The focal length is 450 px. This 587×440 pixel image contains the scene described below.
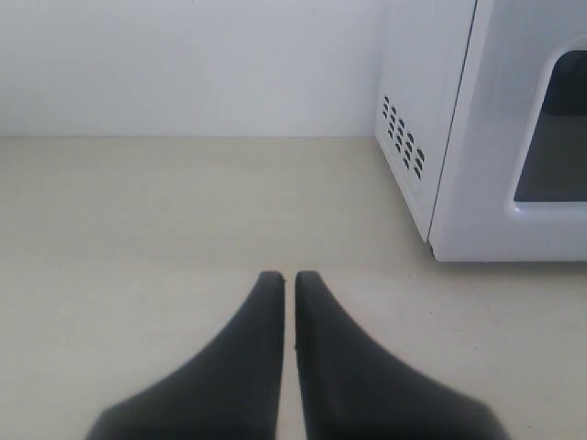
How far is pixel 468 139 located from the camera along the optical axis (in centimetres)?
32.4

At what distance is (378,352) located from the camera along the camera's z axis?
72 millimetres

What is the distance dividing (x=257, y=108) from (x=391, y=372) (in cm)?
58.4

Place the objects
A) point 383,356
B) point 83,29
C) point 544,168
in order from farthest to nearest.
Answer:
point 83,29 > point 544,168 > point 383,356

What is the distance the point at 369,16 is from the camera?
566 mm

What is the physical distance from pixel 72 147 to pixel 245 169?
0.241 m

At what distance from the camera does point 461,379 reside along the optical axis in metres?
0.311

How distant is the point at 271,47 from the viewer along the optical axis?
0.581 m

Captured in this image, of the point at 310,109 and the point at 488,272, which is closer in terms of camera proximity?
the point at 488,272

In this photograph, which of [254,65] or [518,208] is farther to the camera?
[254,65]

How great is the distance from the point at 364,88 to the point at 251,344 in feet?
1.896

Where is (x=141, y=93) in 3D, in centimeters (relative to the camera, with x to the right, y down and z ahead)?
(-20.0, -14.1, 60.6)

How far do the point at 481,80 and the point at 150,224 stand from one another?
0.329 metres

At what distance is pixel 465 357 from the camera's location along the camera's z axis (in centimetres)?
32.8

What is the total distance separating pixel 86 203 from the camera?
492 mm

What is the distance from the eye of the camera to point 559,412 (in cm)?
29.3

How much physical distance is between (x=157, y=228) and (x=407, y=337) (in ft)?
0.855

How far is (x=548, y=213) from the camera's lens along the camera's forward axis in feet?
1.184

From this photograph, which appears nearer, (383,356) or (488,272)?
(383,356)

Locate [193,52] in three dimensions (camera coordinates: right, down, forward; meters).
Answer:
(-0.125, -0.188, 0.580)

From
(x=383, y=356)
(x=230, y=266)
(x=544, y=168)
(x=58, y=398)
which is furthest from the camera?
(x=230, y=266)

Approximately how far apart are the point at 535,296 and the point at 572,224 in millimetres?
69

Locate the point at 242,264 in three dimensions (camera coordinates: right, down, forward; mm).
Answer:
(-45, 59, 409)
